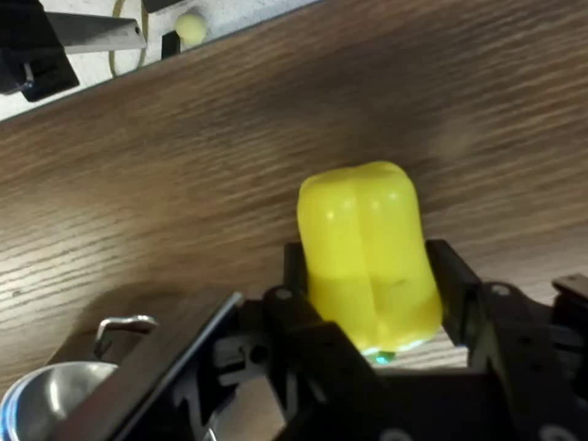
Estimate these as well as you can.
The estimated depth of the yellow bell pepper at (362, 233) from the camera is 130 millimeters.
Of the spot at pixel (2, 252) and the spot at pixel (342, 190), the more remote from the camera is the spot at pixel (2, 252).
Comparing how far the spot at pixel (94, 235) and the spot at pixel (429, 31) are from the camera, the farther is the spot at pixel (94, 235).
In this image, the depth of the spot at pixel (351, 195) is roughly 129 millimeters.
